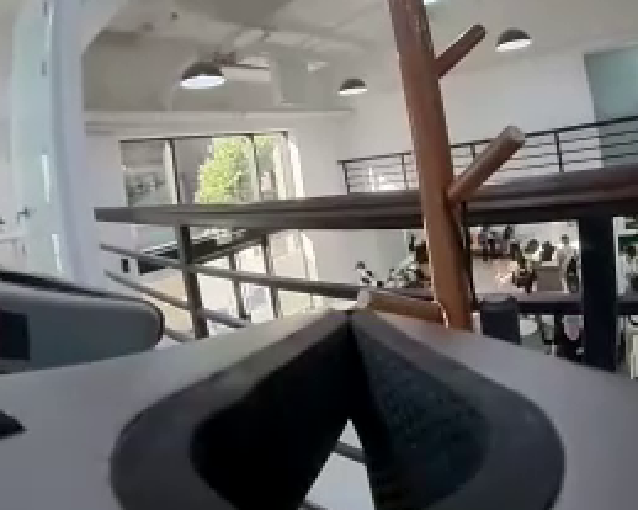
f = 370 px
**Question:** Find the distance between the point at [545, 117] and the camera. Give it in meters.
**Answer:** 4.756 m

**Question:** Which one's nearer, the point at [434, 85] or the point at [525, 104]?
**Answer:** the point at [434, 85]

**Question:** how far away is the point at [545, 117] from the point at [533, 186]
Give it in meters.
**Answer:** 5.517 m

